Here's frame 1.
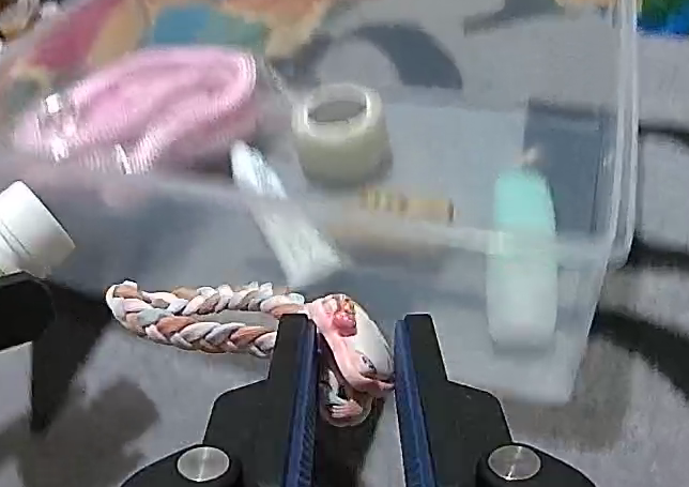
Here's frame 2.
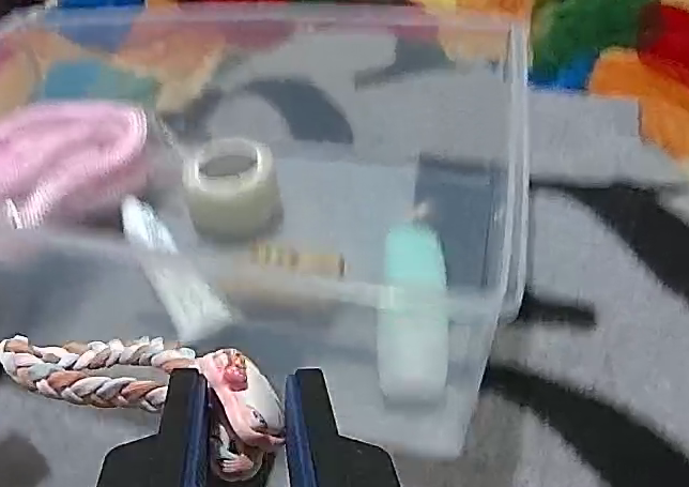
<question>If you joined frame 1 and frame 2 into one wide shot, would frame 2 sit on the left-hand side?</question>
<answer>No.</answer>
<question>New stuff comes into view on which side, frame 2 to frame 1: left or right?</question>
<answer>Left.</answer>
